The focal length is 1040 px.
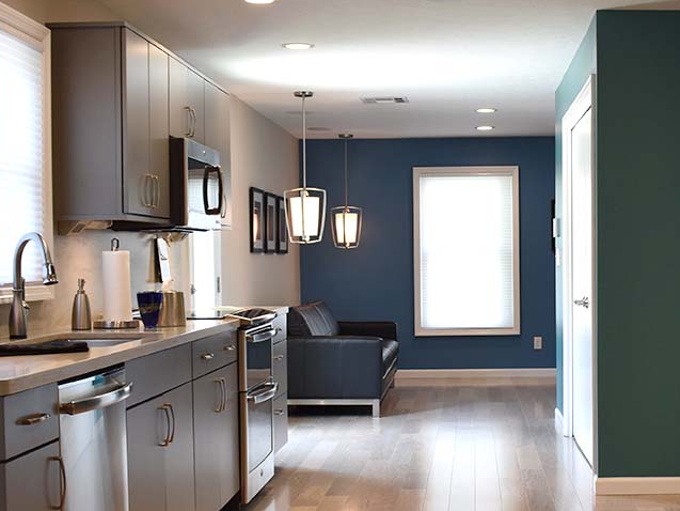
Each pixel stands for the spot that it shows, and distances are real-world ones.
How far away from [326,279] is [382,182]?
115cm

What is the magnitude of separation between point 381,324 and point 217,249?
292 centimetres

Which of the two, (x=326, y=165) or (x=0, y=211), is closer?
(x=0, y=211)

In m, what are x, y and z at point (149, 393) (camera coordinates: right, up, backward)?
(-0.67, -0.49, -3.76)

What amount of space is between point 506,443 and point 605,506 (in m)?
1.84

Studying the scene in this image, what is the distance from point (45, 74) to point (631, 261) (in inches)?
115

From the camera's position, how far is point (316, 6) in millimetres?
5182

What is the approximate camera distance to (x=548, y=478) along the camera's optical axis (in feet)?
18.6

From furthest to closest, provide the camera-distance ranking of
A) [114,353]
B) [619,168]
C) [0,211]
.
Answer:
[619,168], [0,211], [114,353]

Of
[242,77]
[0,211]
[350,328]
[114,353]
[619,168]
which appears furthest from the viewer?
[350,328]

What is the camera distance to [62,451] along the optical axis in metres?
2.95

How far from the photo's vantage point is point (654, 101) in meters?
5.23

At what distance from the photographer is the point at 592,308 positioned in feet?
17.8

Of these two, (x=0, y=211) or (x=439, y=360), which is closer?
(x=0, y=211)

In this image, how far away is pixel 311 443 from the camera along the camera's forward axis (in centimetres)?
710

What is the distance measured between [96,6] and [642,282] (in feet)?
9.83

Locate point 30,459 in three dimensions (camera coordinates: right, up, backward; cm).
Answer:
(-79, -53, -276)

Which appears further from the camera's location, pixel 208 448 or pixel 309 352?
pixel 309 352

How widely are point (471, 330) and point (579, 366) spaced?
4060mm

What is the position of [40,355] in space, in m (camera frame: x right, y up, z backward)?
(-0.93, -0.31, -3.35)

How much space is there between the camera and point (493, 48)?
20.2 feet

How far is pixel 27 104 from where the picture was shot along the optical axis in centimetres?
424

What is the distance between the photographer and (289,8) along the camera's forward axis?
520 centimetres
